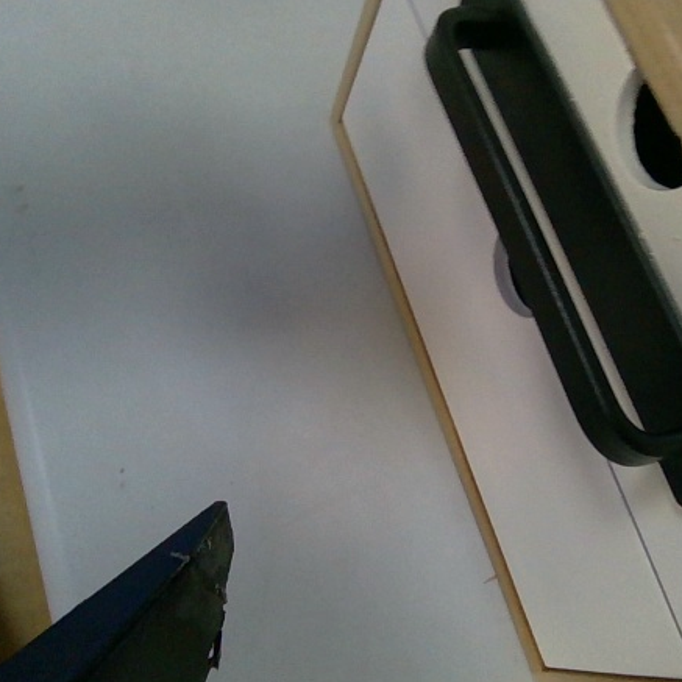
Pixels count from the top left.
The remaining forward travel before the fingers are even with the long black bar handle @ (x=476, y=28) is 6.9 inches.
